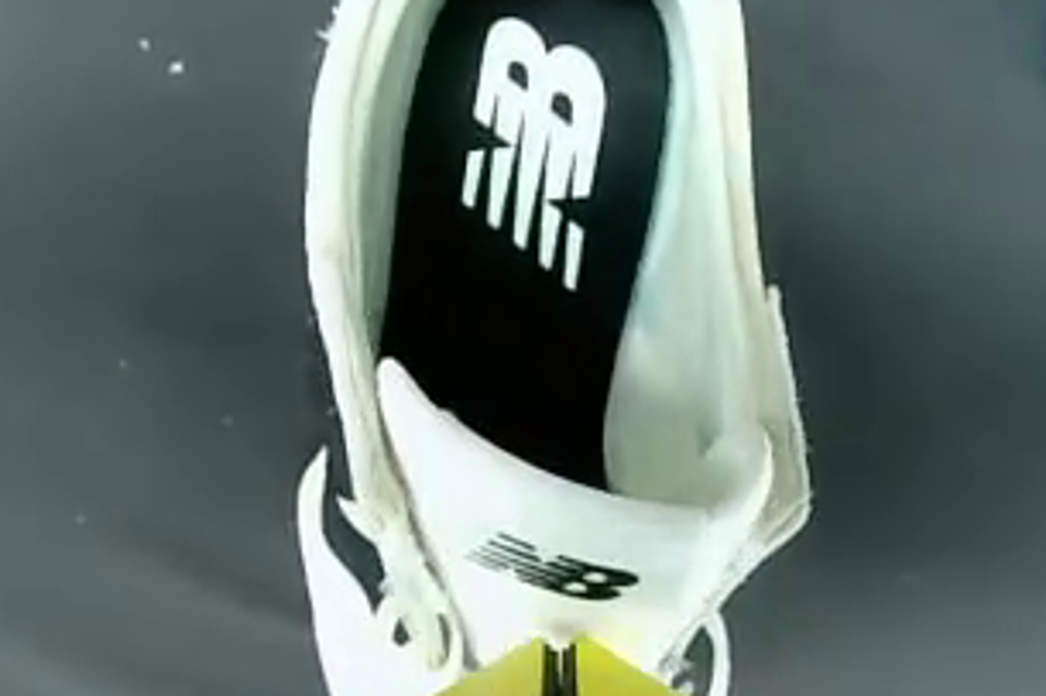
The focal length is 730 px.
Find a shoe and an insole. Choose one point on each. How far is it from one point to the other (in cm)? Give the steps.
Shoe: pixel (547, 313), depth ≈ 19.7 cm
Insole: pixel (533, 149), depth ≈ 18.6 cm
Offset in the image plane ≈ 4.3 cm
Depth offset = 19.7 - 18.6 = 1.1 cm
Straight-line distance = sqrt(offset in the image plane^2 + depth offset^2) = sqrt(4.3^2 + 1.1^2) = 4.4 cm
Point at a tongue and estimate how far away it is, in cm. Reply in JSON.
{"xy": [540, 553], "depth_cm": 10.3}
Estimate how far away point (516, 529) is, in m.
0.102
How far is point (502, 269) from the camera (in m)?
0.193
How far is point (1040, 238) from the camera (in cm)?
22.3
